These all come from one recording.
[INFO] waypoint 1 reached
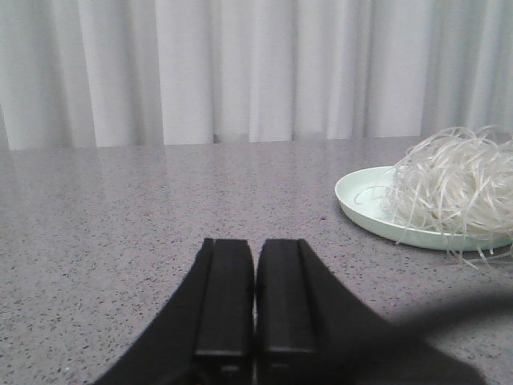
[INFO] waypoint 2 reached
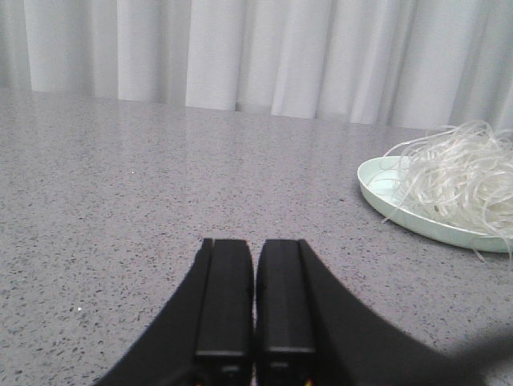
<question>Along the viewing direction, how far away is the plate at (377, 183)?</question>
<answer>Approx. 43.2 centimeters</answer>
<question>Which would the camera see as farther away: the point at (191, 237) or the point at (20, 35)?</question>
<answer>The point at (20, 35)</answer>
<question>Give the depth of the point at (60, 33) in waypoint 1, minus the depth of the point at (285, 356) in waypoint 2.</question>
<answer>61.1 centimeters</answer>
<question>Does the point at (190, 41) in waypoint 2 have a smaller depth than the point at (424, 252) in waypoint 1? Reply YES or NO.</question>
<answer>NO</answer>
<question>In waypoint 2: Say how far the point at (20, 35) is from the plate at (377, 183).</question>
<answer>Approx. 65.9 centimeters</answer>
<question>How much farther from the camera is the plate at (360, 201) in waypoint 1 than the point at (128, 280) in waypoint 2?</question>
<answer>17.9 centimeters</answer>
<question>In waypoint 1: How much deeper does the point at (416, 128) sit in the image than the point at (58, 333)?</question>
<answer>Approx. 49.0 centimeters</answer>
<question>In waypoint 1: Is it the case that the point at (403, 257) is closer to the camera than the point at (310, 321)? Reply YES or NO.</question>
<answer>NO</answer>
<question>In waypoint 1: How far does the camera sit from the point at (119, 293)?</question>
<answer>Approx. 29.1 centimeters</answer>
